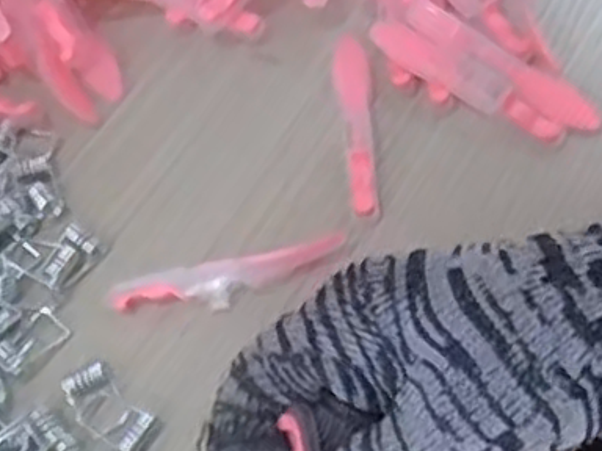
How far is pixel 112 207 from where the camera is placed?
1.153 ft

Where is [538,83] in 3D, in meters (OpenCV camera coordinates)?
(0.084, -0.051, 0.342)

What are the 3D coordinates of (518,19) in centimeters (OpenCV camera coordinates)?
(8.0, -7.6, 35.4)

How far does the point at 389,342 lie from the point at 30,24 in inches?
7.76

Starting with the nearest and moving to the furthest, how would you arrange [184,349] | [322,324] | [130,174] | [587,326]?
[587,326] → [322,324] → [184,349] → [130,174]

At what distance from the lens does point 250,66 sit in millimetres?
366

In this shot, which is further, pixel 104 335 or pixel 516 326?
pixel 104 335

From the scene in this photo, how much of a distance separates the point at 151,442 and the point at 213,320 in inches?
1.73

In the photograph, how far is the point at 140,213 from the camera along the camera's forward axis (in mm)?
350

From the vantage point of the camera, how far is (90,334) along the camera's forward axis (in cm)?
32.3

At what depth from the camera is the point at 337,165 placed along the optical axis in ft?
1.117

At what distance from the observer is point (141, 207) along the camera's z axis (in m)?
0.352

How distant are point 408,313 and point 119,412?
111 millimetres

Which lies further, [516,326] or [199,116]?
[199,116]

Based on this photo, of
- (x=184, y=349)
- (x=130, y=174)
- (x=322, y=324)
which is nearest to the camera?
(x=322, y=324)

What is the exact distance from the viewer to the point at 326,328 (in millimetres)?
254

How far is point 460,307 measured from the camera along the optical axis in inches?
9.36

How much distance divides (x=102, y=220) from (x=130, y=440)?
0.281 feet

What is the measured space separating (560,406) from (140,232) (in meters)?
0.173

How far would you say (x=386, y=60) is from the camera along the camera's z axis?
35.4 centimetres

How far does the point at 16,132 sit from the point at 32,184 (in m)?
0.022

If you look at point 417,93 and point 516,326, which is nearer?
point 516,326

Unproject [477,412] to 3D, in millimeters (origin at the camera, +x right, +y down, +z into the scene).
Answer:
(42, 44, 228)
